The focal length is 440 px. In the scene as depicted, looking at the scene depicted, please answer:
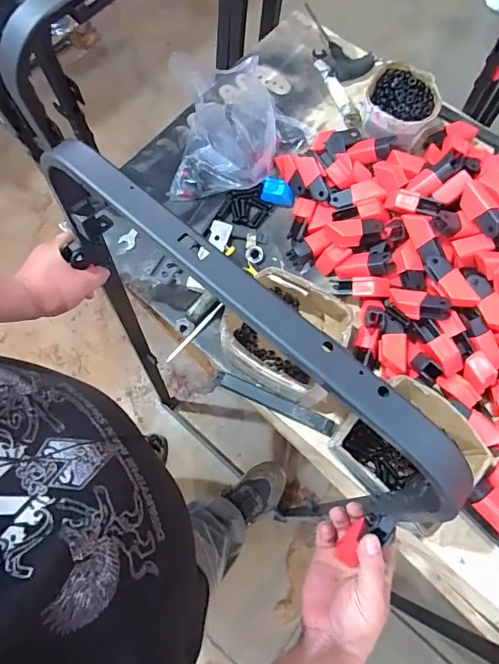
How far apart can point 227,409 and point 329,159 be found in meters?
0.908

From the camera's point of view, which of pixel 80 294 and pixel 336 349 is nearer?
pixel 336 349

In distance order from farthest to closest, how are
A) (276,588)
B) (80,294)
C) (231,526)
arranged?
(276,588) → (231,526) → (80,294)

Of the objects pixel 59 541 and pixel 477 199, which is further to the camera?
pixel 477 199

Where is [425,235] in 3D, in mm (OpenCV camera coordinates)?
(250, -138, 602)

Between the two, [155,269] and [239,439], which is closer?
[155,269]

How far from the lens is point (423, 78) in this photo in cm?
68.6

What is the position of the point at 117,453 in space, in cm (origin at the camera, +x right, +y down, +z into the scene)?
(-9.7, 8.9, 33.8)

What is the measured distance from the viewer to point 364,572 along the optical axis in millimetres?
445

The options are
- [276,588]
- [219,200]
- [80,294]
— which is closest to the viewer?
[80,294]

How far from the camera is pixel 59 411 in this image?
326 millimetres

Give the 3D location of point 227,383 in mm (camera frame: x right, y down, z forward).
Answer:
(-29, 70, 626)

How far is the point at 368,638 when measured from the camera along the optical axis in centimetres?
45.7

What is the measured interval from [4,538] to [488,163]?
2.528 ft

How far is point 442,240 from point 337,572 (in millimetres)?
451

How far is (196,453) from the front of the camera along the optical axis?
54.75 inches

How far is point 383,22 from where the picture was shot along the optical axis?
1697mm

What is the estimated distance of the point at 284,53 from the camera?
789mm

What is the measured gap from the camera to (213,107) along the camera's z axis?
2.309ft

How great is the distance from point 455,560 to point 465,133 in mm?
646

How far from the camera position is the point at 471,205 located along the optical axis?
0.598m

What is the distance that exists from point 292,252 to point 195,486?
0.894 m

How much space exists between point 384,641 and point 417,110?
1.554 m
